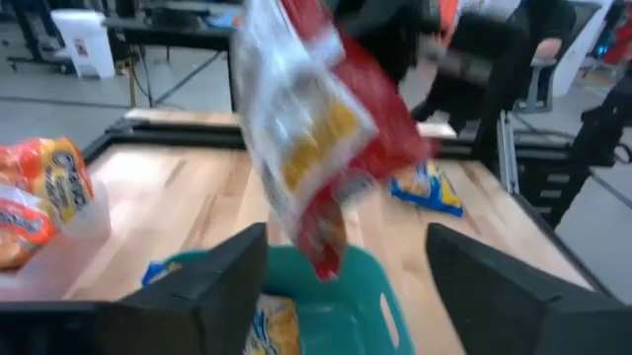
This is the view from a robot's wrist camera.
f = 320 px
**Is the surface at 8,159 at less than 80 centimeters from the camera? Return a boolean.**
true

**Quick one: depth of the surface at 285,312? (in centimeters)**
Close to 29.0 centimeters.

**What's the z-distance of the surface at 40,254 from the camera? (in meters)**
I'd estimate 0.290 meters.

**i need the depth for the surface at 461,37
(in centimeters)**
Somewhere near 18.5 centimeters.

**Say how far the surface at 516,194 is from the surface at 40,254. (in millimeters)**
Roughly 652 millimeters.

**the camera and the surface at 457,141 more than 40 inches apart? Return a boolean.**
false

